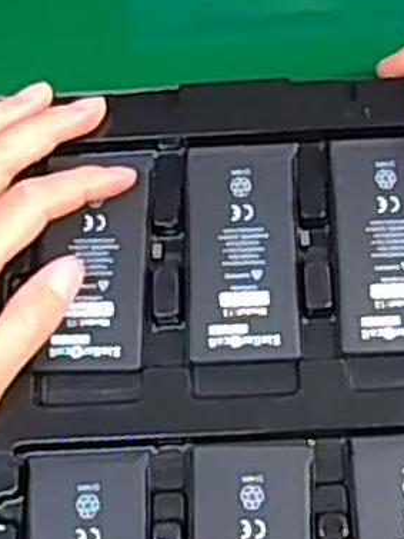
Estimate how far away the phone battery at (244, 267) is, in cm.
36.6
